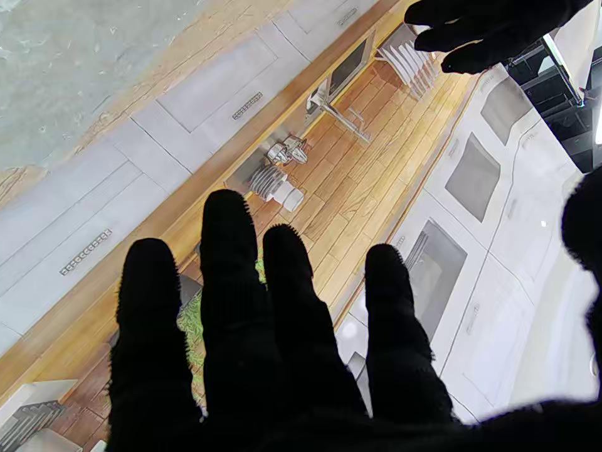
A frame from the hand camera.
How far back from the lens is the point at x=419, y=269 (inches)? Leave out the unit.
26.4
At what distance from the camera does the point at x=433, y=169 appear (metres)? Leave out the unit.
0.759
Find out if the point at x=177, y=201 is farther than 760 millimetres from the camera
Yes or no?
no
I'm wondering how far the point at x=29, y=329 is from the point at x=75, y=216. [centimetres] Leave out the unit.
15.0
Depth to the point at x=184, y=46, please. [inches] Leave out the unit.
17.7
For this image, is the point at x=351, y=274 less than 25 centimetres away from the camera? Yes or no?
no
